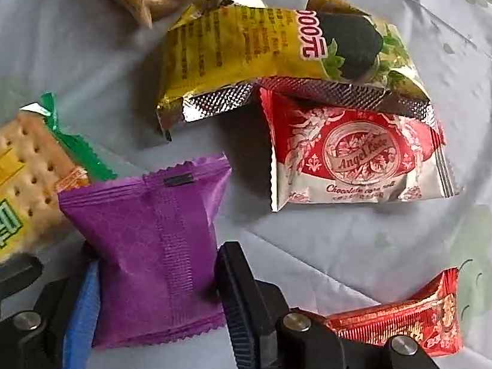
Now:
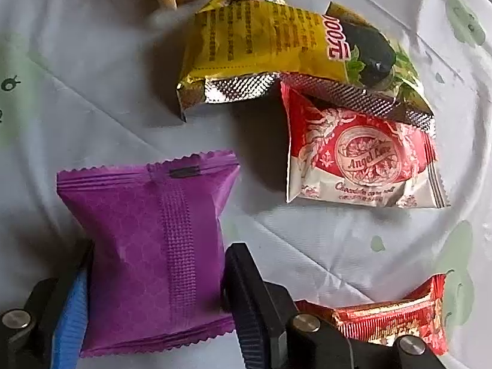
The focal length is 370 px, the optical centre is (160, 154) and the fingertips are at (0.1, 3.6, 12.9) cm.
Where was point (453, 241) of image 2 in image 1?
[470, 228]
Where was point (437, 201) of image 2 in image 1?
[445, 190]
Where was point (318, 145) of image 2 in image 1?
[303, 150]
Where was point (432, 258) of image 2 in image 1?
[445, 250]
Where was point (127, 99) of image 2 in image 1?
[115, 124]
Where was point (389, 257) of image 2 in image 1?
[395, 253]
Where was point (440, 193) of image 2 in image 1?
[449, 180]
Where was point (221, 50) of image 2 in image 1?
[192, 66]
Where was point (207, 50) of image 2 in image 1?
[179, 68]
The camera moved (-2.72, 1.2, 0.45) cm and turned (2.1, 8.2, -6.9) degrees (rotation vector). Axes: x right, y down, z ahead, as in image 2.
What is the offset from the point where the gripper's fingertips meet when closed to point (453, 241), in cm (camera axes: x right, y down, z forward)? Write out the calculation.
In image 1: (470, 228)
Lens distortion: too large to triangulate
Depth ≈ 14.1 cm
Right of the camera ≈ 15.1 cm
Down from the camera ≈ 4.5 cm
From the fingertips = (right, down, depth) − fingertips = (15.1, 4.5, 14.1) − (0.1, 3.6, 12.9) = (15.0, 0.9, 1.2) cm
Between the fingers? no
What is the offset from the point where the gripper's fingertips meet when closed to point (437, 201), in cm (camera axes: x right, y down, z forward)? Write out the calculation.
In image 1: (445, 190)
Lens distortion: too large to triangulate
Depth ≈ 13.8 cm
Right of the camera ≈ 13.2 cm
Down from the camera ≈ 2.3 cm
From the fingertips = (right, down, depth) − fingertips = (13.2, 2.3, 13.8) − (0.1, 3.6, 12.9) = (13.1, -1.3, 0.9) cm
Between the fingers? no
